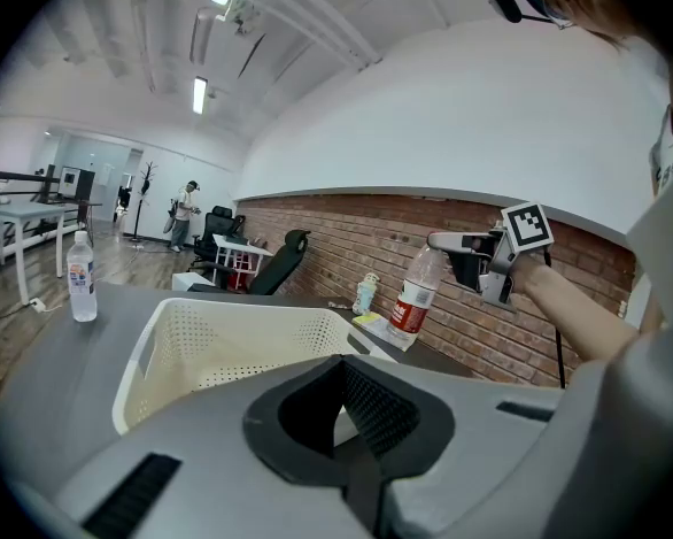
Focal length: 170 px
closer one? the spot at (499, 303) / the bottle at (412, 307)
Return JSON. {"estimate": "spot at (499, 303)"}
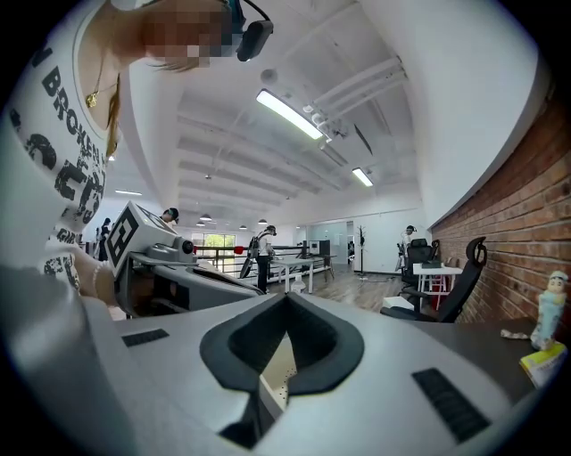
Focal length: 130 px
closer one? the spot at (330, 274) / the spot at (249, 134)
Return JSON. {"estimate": "spot at (249, 134)"}
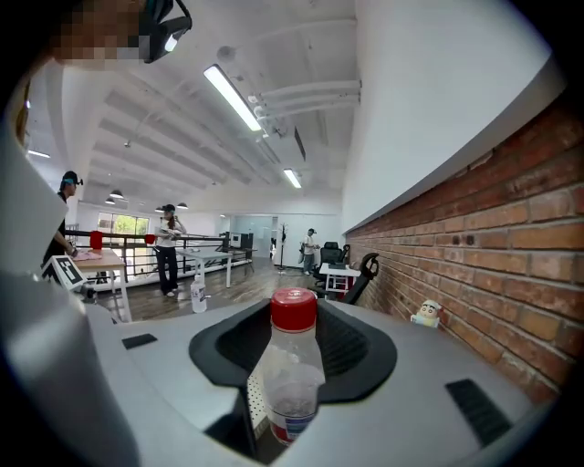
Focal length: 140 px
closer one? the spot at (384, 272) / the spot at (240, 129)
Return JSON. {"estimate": "spot at (384, 272)"}
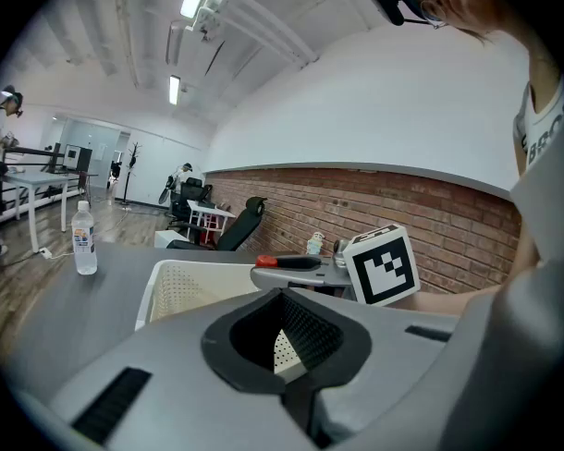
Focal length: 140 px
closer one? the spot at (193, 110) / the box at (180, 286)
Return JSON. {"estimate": "box at (180, 286)"}
